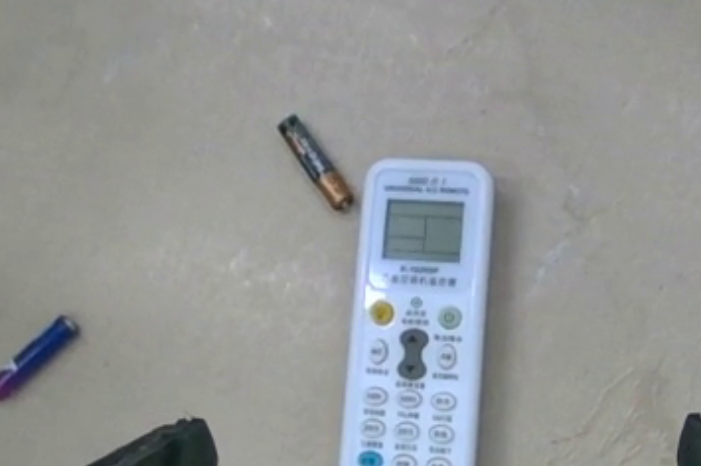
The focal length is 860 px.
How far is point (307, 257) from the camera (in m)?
0.344
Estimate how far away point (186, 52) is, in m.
0.364
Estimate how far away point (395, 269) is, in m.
0.316
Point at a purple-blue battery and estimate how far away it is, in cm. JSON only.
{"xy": [60, 334], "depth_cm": 34.6}
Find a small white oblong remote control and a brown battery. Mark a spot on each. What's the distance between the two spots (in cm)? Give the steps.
Small white oblong remote control: pixel (425, 226), depth ≈ 31.7 cm
Brown battery: pixel (326, 178), depth ≈ 33.8 cm
Offset across the image ≈ 4.4 cm
Depth offset = 33.8 - 31.7 = 2.1 cm
Straight-line distance = sqrt(offset across the image^2 + depth offset^2) = sqrt(4.4^2 + 2.1^2) = 4.9 cm
